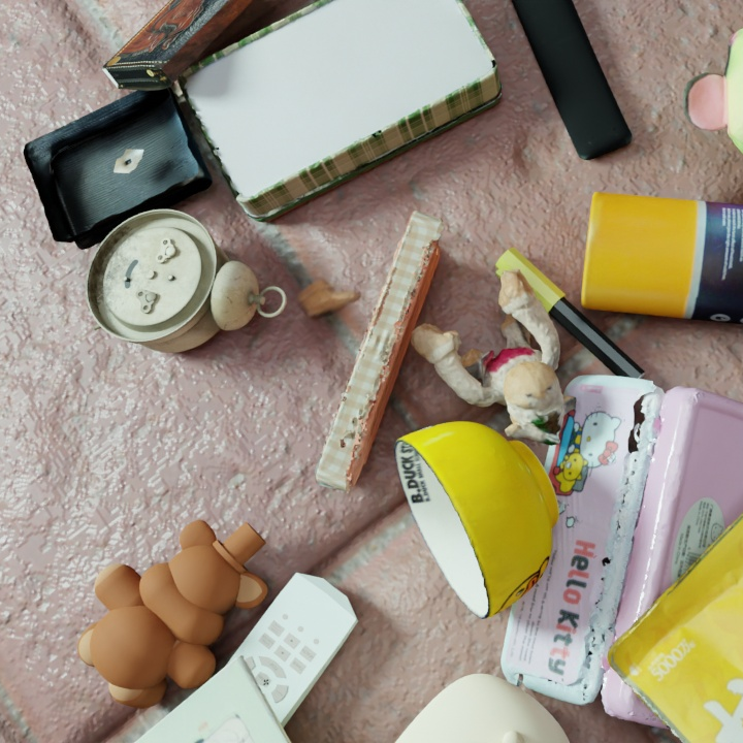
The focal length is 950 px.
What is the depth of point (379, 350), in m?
0.591
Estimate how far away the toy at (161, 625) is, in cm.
59.7
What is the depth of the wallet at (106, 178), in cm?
67.5
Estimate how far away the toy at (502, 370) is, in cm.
59.6
